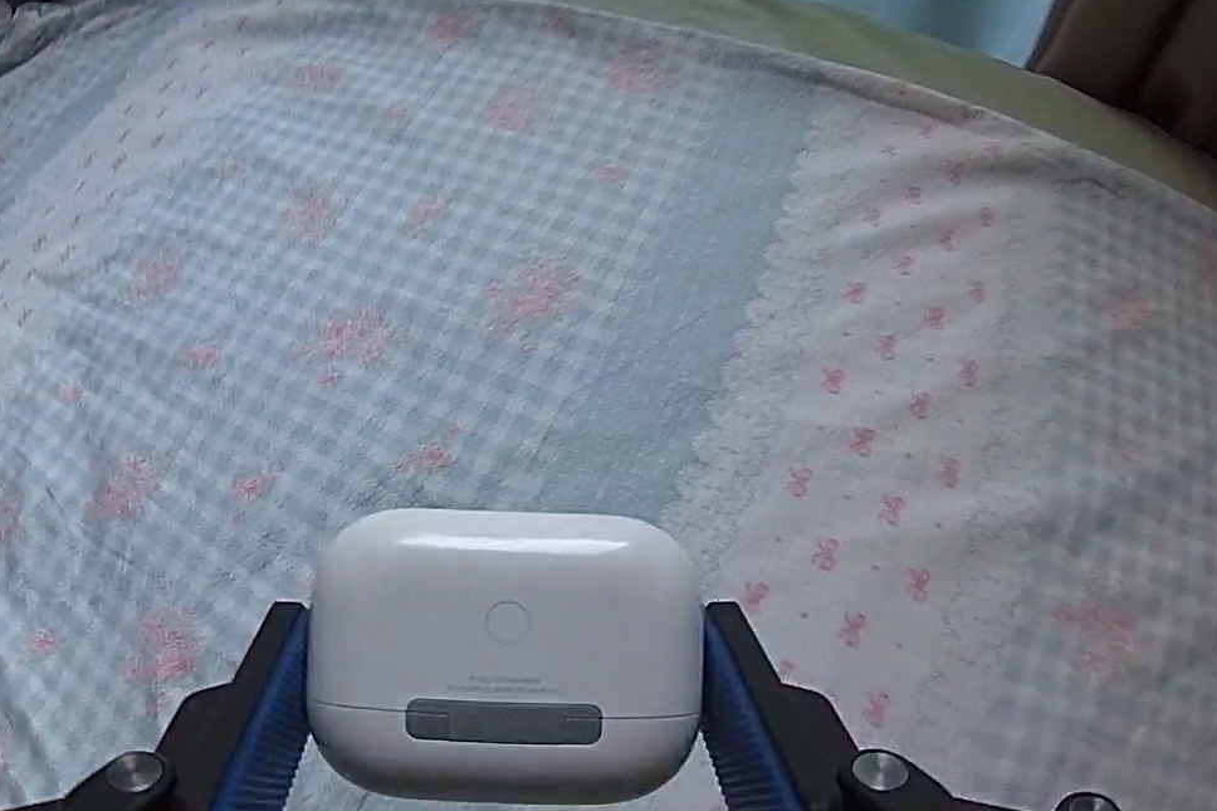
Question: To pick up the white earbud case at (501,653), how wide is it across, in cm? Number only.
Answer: 5.5

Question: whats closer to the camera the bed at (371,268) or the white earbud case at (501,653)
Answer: white earbud case

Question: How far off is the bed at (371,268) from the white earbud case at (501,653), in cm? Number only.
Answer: 38.7

